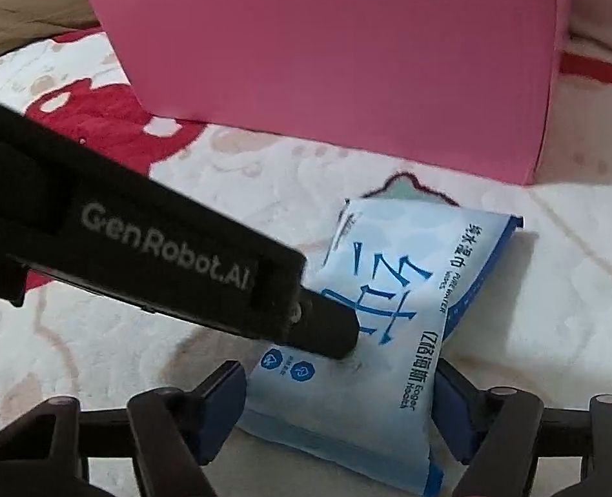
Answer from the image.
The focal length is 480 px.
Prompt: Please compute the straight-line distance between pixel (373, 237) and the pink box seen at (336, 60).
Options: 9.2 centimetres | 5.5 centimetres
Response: 9.2 centimetres

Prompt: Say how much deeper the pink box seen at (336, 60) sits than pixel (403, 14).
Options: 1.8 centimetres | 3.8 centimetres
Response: 3.8 centimetres

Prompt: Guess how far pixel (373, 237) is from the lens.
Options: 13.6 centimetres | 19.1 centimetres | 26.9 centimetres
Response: 19.1 centimetres

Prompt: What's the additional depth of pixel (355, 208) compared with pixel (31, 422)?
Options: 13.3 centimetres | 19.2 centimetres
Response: 13.3 centimetres

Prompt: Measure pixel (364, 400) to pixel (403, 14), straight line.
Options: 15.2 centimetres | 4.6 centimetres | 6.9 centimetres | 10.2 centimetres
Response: 15.2 centimetres

